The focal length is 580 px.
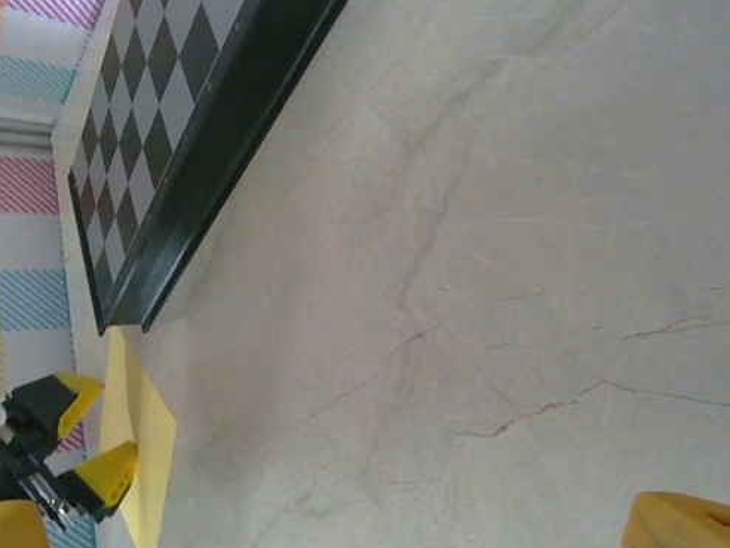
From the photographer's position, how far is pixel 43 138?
33.18 inches

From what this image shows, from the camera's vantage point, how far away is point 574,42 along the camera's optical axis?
0.662ft

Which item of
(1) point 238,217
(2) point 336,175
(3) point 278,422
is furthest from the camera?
(1) point 238,217

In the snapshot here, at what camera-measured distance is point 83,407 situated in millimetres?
463

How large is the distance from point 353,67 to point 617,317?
17.3 centimetres

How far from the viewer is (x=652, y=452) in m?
0.18

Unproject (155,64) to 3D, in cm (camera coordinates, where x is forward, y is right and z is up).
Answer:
(38.2, -13.8, 13.8)

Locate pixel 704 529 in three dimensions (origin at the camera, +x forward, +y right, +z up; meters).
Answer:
(0.077, 0.044, -0.034)

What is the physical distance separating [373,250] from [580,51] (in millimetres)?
121

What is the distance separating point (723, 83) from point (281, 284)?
0.23 metres

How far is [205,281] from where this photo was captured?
42.2cm

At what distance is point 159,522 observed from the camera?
1.672 feet

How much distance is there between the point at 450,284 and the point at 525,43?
0.305ft

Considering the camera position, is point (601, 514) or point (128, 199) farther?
point (128, 199)

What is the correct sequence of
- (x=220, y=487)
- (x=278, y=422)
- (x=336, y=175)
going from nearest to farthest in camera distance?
(x=336, y=175)
(x=278, y=422)
(x=220, y=487)

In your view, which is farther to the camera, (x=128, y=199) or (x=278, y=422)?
(x=128, y=199)

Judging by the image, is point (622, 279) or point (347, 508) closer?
point (622, 279)

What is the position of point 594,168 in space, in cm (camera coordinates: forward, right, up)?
(19.6, 7.4, 3.4)

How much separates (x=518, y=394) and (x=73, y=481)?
46.5cm

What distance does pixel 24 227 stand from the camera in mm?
814

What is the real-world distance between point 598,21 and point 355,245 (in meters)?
0.14

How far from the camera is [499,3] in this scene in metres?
0.23

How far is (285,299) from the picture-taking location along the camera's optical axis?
0.34 meters
